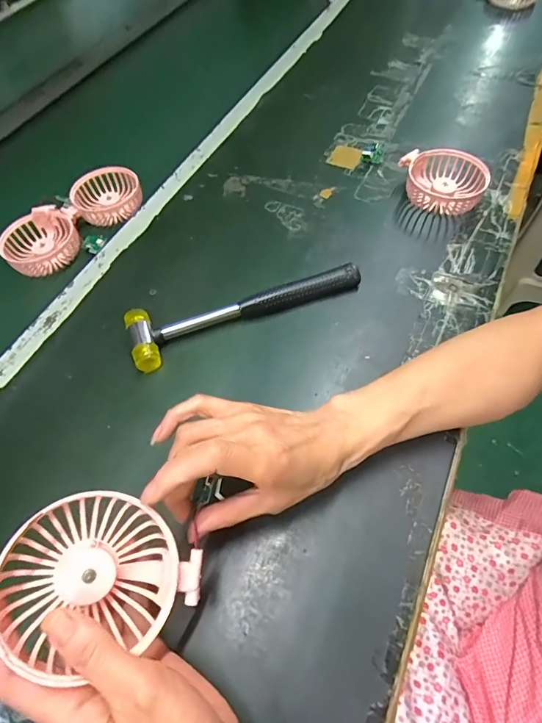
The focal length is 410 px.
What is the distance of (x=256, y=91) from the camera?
24.98 inches

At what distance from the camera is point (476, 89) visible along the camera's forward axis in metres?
0.636

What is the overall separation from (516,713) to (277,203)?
0.530 metres

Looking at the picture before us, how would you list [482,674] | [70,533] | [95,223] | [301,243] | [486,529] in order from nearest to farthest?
[70,533]
[482,674]
[486,529]
[301,243]
[95,223]

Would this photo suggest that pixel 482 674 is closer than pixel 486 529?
Yes

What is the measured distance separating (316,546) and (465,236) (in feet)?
1.215

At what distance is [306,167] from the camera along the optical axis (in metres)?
0.561

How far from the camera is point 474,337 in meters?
0.346

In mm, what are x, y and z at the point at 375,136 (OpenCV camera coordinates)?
(146, -314, 578)

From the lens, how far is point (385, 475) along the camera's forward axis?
33.6 centimetres

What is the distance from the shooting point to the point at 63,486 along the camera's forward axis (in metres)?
0.344

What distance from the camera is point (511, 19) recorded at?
0.772 m

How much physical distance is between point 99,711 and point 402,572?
0.675ft

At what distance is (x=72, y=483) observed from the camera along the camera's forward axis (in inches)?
13.58

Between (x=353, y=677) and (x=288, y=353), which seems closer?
(x=353, y=677)

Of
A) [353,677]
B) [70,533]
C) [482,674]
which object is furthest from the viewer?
[482,674]

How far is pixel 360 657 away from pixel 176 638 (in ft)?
0.404

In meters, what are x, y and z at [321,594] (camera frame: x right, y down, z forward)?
(0.036, 0.167, 0.297)

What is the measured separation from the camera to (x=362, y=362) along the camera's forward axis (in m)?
0.390

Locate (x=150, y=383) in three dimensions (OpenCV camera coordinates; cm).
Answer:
(-11.4, 2.0, 39.0)

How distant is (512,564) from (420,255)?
31.9 centimetres

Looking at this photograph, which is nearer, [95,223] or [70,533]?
[70,533]

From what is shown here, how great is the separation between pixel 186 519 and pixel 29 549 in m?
0.089
